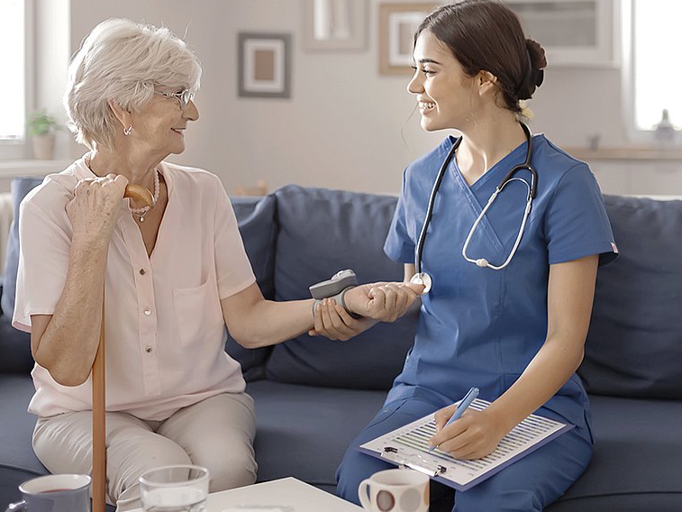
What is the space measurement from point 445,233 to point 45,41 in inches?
104

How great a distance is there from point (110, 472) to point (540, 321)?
78cm

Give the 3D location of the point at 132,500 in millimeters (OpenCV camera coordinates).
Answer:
(-319, 375, 1609)

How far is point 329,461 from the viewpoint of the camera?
6.10 feet

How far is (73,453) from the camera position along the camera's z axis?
5.82ft

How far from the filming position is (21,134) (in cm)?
400

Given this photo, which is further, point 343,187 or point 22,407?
point 343,187

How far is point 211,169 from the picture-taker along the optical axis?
555 centimetres

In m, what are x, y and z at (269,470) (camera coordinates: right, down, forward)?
(-0.13, 0.38, 1.86)

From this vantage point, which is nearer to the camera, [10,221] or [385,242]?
[385,242]

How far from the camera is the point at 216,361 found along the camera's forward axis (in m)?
1.96

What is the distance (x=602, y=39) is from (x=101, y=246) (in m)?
5.30

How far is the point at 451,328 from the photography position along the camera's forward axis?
6.18 ft

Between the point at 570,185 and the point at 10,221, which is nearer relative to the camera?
the point at 570,185

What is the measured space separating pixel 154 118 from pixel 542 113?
5.39 m

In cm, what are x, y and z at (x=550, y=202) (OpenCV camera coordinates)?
(37, -10, 181)

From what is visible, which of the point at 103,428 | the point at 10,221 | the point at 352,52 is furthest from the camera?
the point at 352,52

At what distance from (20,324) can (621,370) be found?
1.22 metres

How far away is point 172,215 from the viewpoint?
1.91 meters

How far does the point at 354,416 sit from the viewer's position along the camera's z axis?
6.84 feet

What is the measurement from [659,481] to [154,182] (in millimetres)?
1045

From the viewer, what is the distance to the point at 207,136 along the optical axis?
18.0 feet

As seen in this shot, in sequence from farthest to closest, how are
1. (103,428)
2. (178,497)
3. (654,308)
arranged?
(654,308), (103,428), (178,497)
